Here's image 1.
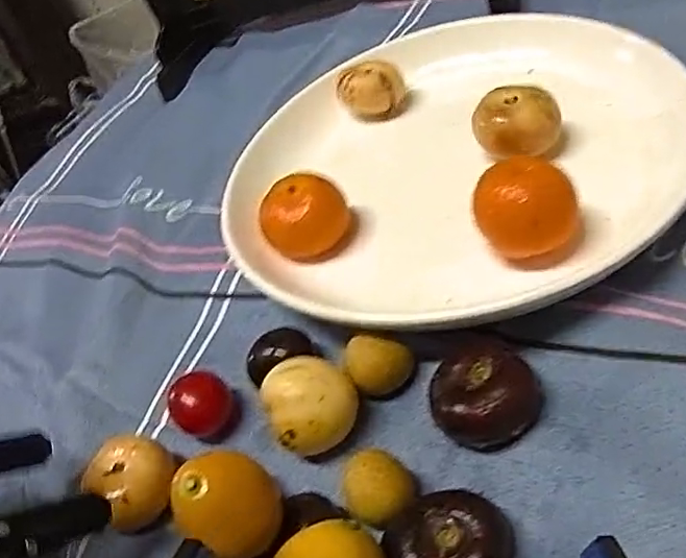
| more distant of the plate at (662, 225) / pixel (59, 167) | pixel (59, 167) |
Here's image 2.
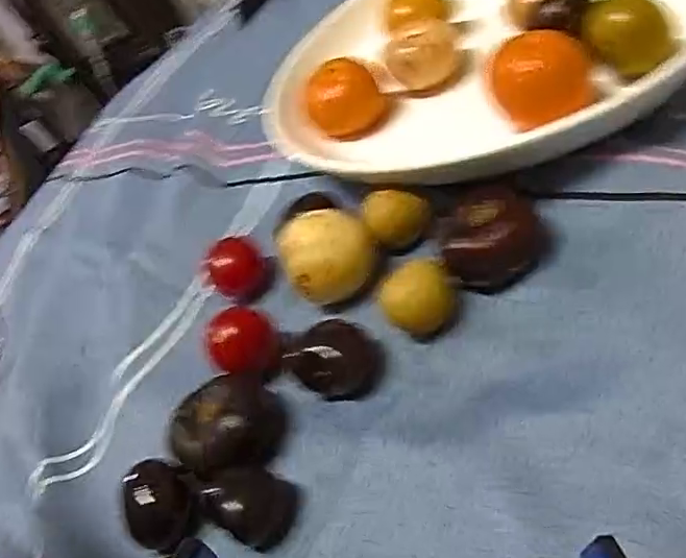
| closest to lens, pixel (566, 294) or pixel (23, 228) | pixel (566, 294) |
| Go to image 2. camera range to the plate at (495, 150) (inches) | 8.9 |
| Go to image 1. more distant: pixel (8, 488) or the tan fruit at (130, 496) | pixel (8, 488) |
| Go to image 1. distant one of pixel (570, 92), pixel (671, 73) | pixel (570, 92) |
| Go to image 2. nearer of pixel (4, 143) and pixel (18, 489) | pixel (18, 489) |
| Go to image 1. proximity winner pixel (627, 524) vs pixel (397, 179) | pixel (627, 524) |
